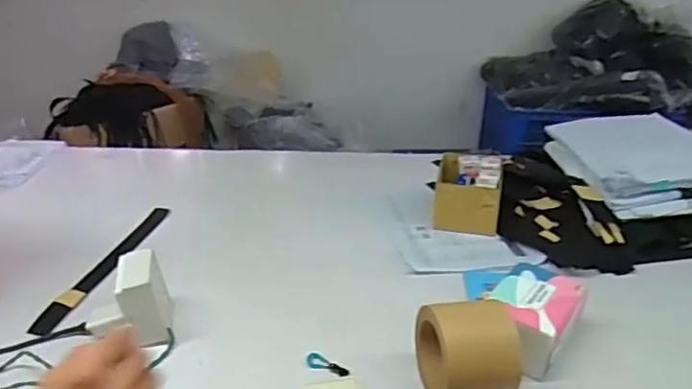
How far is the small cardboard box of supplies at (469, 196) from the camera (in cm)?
101.2
